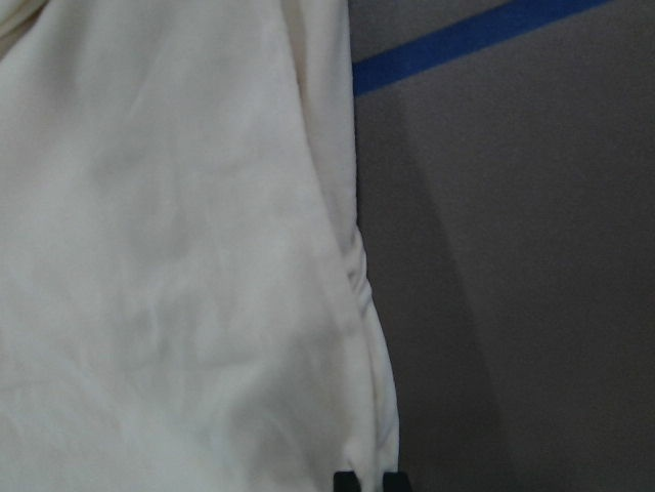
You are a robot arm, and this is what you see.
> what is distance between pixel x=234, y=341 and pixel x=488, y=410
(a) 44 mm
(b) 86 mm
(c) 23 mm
(b)
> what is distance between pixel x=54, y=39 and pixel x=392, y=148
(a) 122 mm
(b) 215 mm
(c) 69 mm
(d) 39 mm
(a)
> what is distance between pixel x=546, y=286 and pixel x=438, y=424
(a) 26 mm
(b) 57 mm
(b)
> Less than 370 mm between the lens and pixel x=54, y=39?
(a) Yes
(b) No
(a)
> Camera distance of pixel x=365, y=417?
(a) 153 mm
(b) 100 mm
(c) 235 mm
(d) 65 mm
(a)
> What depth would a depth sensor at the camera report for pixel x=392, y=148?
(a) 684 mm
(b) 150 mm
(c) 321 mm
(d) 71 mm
(b)
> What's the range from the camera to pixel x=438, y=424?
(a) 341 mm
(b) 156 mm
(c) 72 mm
(b)
